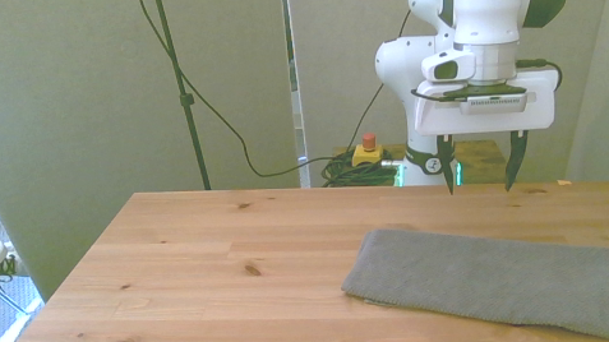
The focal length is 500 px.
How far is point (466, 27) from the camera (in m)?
0.65
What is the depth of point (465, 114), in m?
0.71
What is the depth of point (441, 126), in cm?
71.7
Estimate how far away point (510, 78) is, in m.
0.67
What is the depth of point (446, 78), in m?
0.67
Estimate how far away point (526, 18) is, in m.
0.71
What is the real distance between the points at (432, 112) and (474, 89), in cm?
6.5
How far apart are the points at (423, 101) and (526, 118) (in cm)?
15.1
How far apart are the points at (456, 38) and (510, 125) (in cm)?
14.5
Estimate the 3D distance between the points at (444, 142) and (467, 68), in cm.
11.5
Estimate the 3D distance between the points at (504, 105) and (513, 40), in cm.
9.0
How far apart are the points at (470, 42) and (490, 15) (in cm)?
4.0
